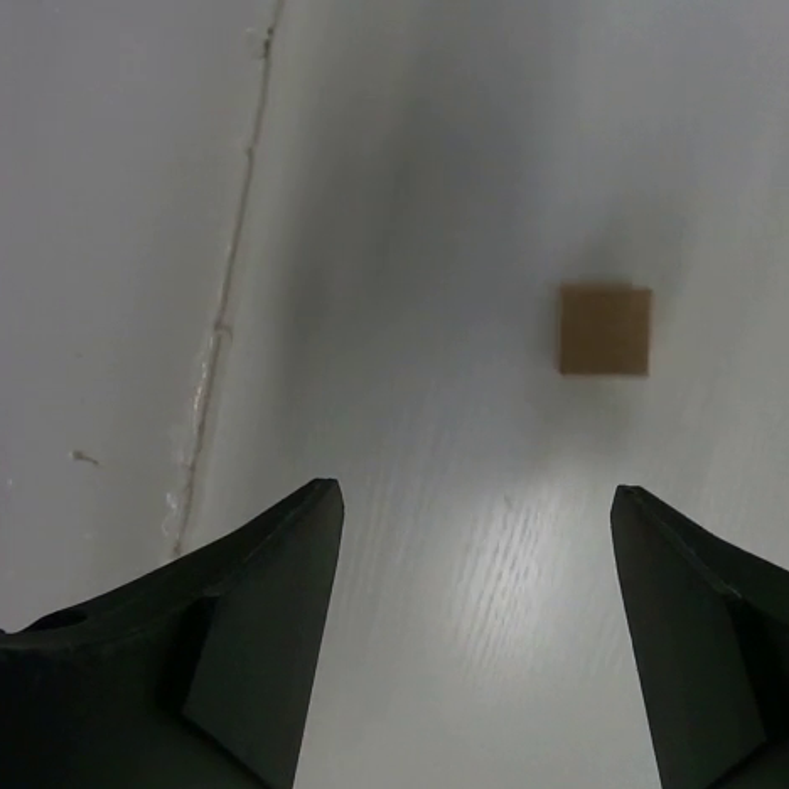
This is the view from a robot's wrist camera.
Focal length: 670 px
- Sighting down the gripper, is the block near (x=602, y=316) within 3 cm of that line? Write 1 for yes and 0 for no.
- 0
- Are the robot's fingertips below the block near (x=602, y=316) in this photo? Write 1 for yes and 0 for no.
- 1.
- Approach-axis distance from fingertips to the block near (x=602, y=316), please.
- Around 8.6 cm.
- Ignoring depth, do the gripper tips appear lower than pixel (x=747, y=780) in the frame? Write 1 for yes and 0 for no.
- 0.
